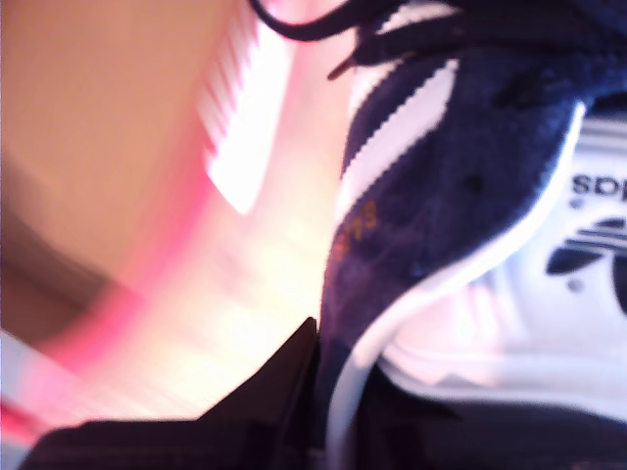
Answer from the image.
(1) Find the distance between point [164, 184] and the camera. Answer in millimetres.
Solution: 277
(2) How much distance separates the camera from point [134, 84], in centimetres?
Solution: 27.5
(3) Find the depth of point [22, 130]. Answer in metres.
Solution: 0.283
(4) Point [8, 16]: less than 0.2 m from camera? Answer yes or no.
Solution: no
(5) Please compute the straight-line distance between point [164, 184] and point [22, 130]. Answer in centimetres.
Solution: 9.8
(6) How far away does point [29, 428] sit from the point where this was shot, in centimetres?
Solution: 28.9
